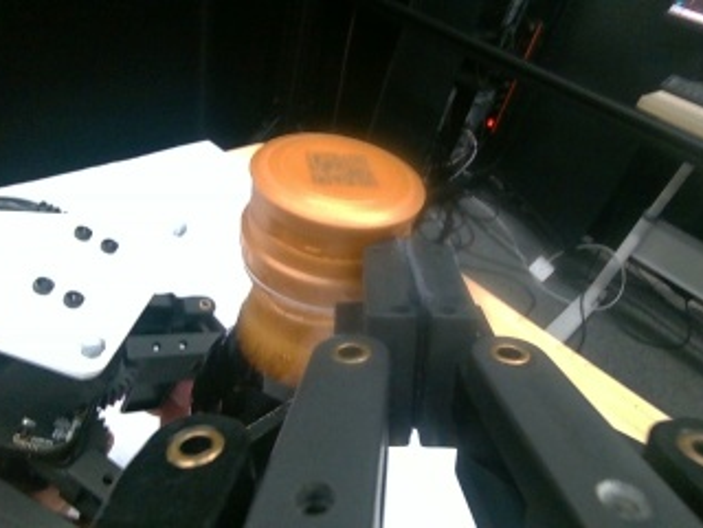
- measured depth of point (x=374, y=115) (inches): 57.6
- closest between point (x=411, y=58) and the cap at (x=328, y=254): cap at (x=328, y=254)
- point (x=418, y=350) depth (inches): 3.1
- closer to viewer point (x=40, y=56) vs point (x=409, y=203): point (x=409, y=203)
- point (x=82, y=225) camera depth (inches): 4.9
